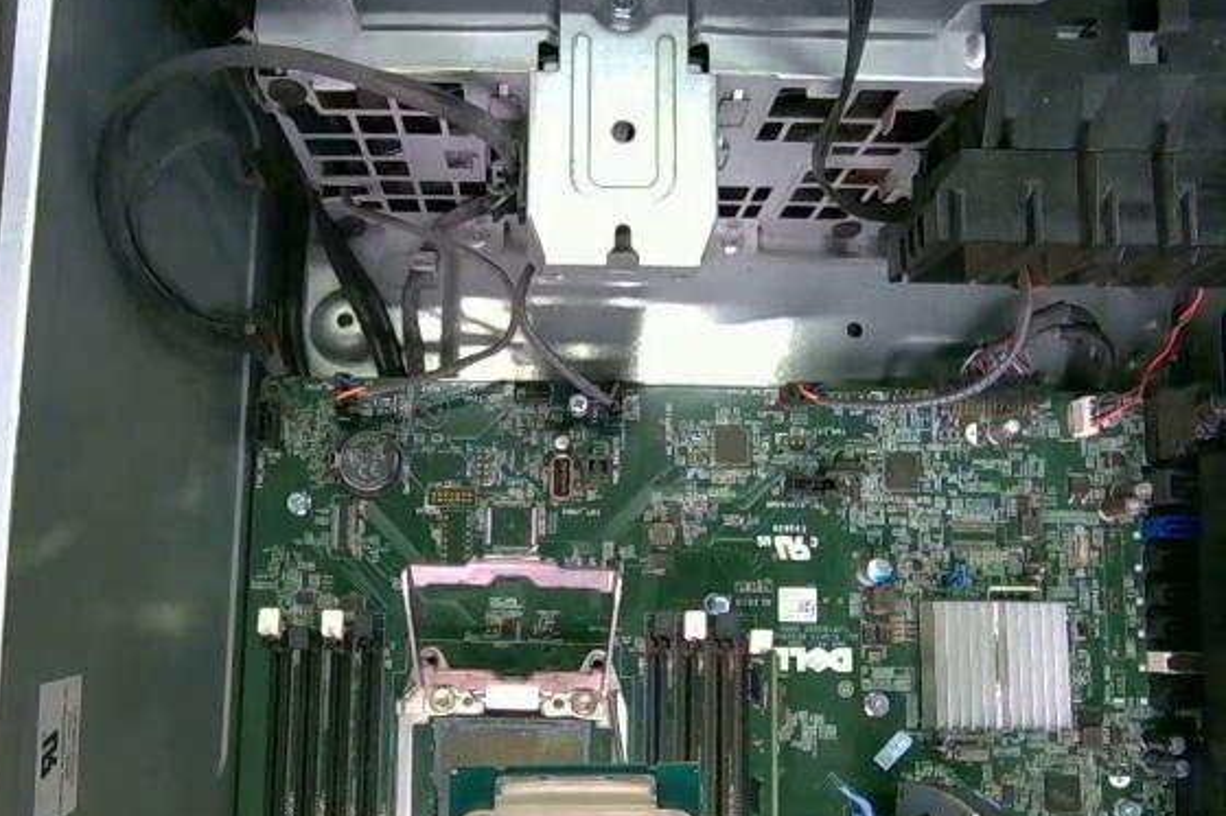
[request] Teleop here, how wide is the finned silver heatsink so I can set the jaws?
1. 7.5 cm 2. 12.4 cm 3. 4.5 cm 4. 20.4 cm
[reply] 3
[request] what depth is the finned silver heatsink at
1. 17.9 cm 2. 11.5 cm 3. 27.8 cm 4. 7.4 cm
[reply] 3
